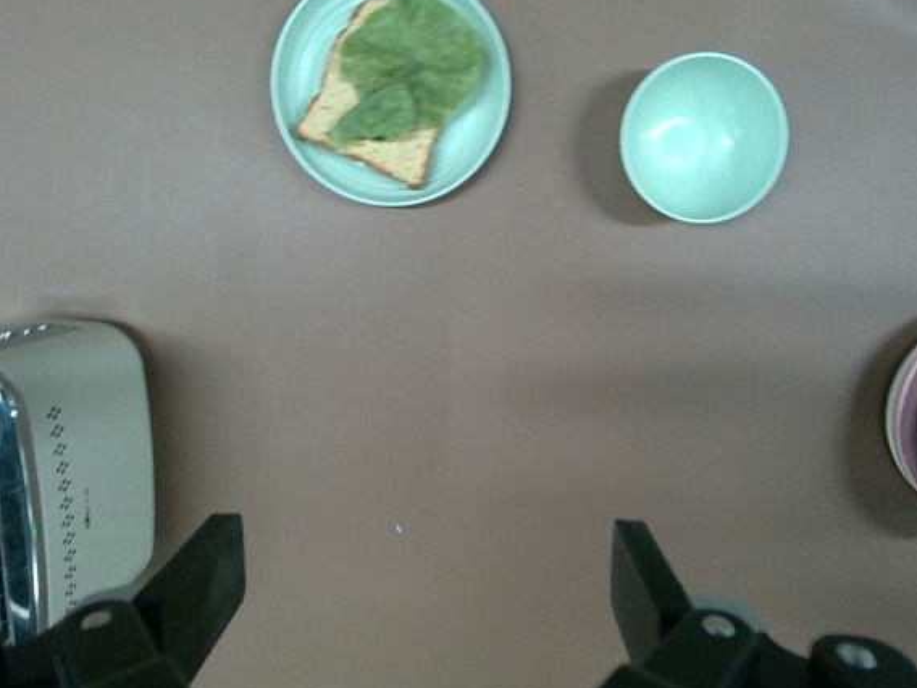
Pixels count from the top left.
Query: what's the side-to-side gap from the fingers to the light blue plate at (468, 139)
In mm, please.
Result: About 10mm right, I think.
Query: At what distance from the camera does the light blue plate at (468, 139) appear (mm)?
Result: It's 544mm away.
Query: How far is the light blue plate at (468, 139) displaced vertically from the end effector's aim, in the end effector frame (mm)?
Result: 182mm up relative to the gripper axis.
